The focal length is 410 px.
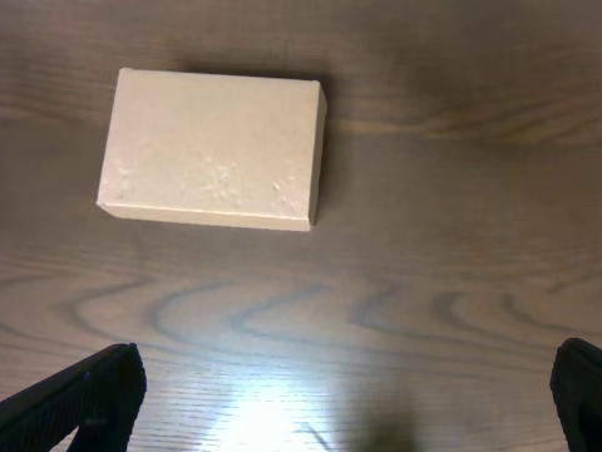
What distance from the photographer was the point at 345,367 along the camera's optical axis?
17.86 inches

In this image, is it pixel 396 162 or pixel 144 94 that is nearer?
pixel 144 94

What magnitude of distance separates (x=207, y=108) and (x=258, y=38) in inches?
6.80

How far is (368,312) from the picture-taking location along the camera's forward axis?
1.503ft

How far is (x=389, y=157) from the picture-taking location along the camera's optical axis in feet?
1.56

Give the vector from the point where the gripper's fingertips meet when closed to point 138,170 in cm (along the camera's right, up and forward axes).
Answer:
(-15.7, 8.6, 29.4)

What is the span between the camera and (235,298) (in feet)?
1.56

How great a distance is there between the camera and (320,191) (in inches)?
18.88

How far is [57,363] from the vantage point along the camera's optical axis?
48.6 centimetres

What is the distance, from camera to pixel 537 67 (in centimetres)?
47.1

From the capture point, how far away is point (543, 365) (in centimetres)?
43.2

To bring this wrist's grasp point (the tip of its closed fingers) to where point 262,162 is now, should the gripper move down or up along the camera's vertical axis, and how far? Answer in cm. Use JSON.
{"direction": "up", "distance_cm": 9.3}

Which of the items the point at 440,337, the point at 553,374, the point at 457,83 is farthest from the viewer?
the point at 457,83

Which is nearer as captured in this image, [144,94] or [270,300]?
[144,94]

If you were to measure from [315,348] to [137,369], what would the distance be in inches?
15.09

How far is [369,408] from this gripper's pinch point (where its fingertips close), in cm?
39.6

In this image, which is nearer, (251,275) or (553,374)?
(553,374)

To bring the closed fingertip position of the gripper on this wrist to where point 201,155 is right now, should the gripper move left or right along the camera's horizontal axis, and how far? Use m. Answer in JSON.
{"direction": "left", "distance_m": 0.100}

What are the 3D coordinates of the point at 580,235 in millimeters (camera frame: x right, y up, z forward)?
(324, -11, 443)

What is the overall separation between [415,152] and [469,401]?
0.29 m

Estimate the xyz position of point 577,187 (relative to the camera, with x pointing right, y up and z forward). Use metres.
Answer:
(0.326, 0.045, 0.450)

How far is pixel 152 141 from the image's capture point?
1.287 feet

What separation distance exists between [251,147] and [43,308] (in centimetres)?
32.2

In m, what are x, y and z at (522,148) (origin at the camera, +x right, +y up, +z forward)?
(0.264, 0.092, 0.462)

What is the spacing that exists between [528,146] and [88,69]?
547mm

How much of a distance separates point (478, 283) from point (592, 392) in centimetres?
40.1

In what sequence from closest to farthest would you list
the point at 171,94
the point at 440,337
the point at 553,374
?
the point at 553,374 < the point at 171,94 < the point at 440,337
